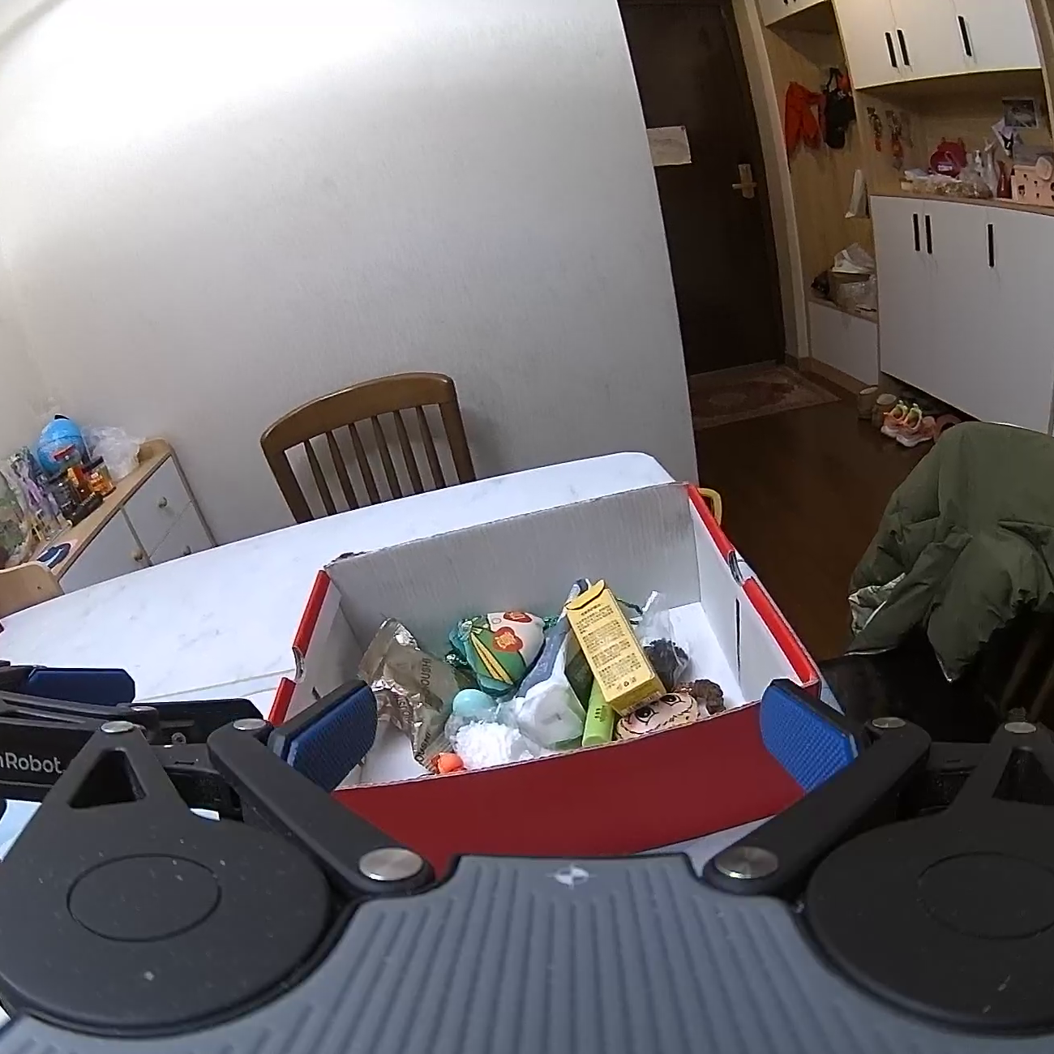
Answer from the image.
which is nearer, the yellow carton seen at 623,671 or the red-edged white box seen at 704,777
The red-edged white box
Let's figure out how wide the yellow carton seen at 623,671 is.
3.1 cm
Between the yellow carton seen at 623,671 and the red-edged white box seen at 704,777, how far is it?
8.8 cm
